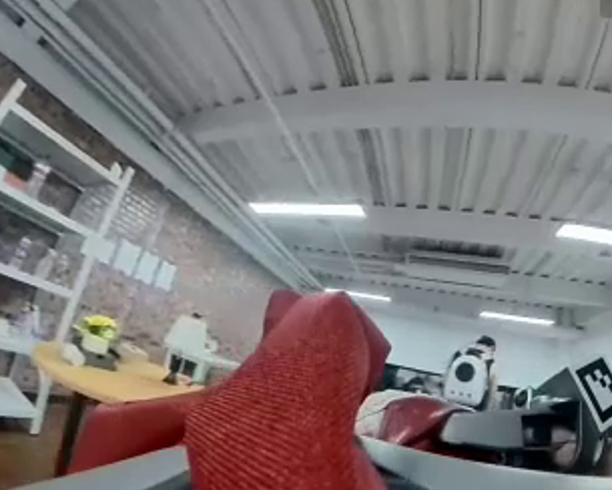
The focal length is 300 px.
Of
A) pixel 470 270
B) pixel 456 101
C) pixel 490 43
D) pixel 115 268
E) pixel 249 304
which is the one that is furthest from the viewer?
pixel 249 304

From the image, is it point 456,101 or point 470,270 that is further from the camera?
point 470,270

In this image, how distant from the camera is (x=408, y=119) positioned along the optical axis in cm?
196.1

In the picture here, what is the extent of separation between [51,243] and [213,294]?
2291 mm

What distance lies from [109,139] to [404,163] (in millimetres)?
2723

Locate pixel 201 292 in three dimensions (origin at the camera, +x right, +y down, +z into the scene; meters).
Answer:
(-1.355, 0.605, 3.760)

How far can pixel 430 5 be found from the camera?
4.749 ft

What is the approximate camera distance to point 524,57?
1520 mm

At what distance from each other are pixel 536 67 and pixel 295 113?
1.691 m

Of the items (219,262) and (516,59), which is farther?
(219,262)

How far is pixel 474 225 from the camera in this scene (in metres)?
3.164

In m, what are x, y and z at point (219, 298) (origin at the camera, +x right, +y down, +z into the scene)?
(-1.214, 0.743, 4.107)

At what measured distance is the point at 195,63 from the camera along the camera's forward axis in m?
2.214

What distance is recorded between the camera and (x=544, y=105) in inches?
63.01

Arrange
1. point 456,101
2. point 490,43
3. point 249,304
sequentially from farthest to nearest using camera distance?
point 249,304, point 456,101, point 490,43

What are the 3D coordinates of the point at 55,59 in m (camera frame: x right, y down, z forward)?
(-1.919, -1.513, 1.755)

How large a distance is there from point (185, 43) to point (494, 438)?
2.741m

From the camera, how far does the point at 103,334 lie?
47.07 inches

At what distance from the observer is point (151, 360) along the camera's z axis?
9.934ft

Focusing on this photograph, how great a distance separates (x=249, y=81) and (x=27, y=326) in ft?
8.154

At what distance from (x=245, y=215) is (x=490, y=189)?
9.223 ft

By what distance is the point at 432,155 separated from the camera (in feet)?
8.574

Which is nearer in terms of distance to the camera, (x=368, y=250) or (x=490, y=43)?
(x=490, y=43)
